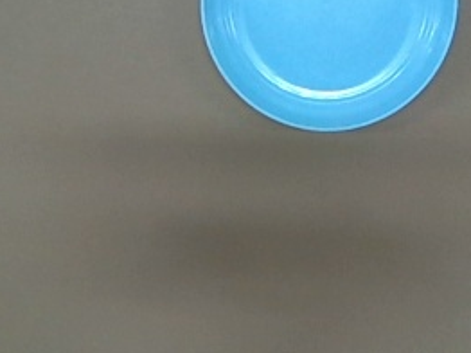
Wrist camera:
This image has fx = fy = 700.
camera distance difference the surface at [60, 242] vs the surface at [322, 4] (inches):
3.4
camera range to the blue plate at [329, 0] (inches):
21.4
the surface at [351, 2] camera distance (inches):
21.3
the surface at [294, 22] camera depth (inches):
21.7
